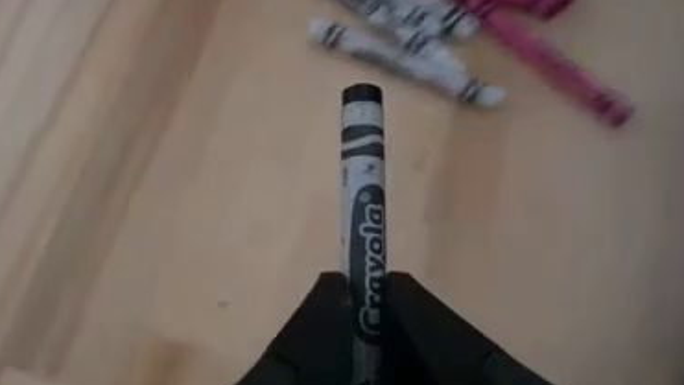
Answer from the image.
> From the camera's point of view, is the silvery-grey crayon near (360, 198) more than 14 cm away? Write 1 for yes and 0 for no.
0
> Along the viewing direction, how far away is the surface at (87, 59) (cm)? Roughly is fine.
25 cm.
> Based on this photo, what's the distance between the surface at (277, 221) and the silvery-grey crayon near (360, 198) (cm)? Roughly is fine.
12 cm.
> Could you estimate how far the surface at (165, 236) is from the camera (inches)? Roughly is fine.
9 in.
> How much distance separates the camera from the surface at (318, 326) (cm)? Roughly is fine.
8 cm.
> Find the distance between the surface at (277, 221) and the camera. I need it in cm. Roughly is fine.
22 cm.
